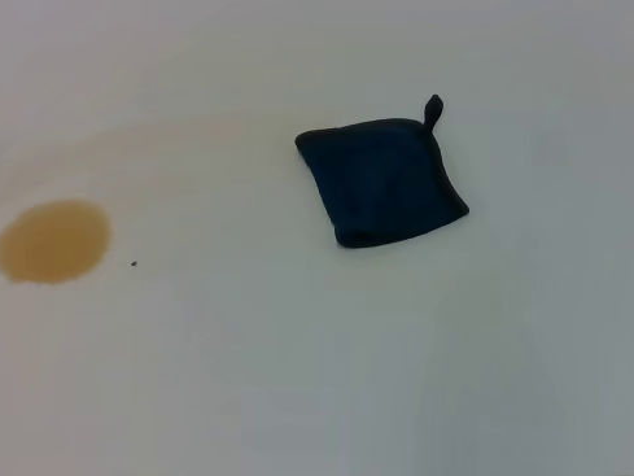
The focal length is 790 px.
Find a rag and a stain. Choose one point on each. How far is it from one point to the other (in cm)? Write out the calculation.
Rag: pixel (383, 182), depth ≈ 61.4 cm
Stain: pixel (52, 241), depth ≈ 59.2 cm
Gap in the image plane ≈ 25.0 cm
Depth gap = 61.4 - 59.2 = 2.2 cm
Straight-line distance = sqrt(gap in the image plane^2 + depth gap^2) = sqrt(25.0^2 + 2.2^2) = 25.1 cm
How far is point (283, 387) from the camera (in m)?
0.527
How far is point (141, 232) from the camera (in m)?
0.596
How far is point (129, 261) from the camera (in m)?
0.582
